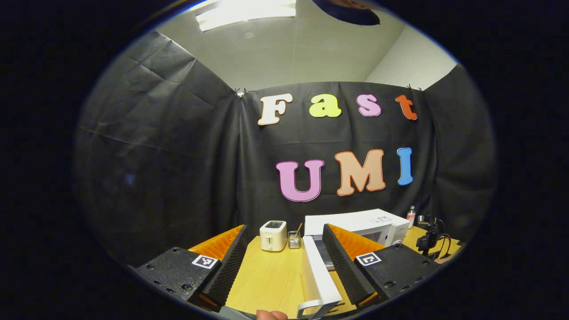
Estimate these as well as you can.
For this image, determine the depth of the surface at (261, 135). Use inches.
=> It's 39 inches away.
Compute the depth of the surface at (259, 56) in camera coordinates. Use inches.
=> The depth is 58 inches.
Please tell me the depth of the surface at (214, 98) as seen from the camera. Use inches.
=> The surface at (214, 98) sits about 30 inches away.
Find the distance between the surface at (174, 202) and the camera. Use inches.
=> Approximately 18 inches.
In three-dimensional space, how far apart are the surface at (174, 202) and the surface at (349, 140)? Use inches.
=> The distance is about 41 inches.
